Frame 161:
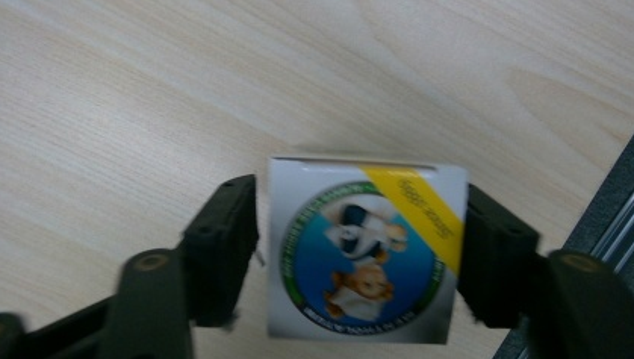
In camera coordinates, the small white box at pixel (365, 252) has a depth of 9 cm.
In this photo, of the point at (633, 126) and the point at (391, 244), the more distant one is the point at (633, 126).
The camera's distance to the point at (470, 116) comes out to 14 cm.
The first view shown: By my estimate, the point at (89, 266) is 15 cm from the camera.
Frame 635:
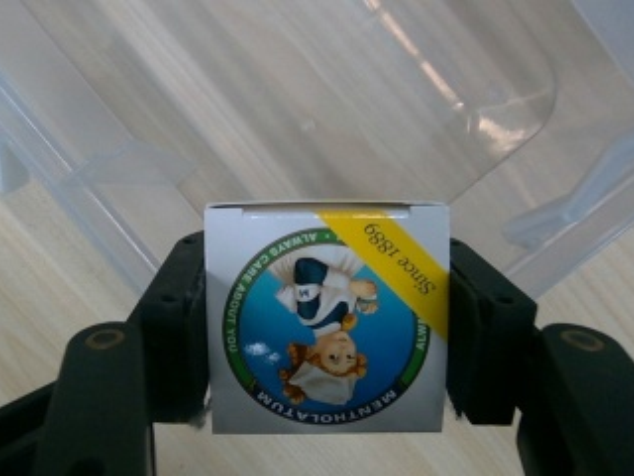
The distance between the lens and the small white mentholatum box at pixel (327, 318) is 8 cm.
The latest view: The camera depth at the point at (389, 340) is 8 cm.
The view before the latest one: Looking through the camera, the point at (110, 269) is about 15 cm away.
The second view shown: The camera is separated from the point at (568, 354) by 7 cm.
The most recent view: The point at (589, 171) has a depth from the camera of 22 cm.
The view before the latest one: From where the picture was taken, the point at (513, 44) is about 13 cm away.
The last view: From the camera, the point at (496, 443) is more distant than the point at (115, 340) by 18 cm.
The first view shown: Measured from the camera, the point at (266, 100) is 14 cm away.
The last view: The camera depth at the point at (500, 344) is 7 cm.
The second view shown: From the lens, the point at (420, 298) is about 8 cm away.
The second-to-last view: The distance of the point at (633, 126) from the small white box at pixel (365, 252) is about 13 cm.
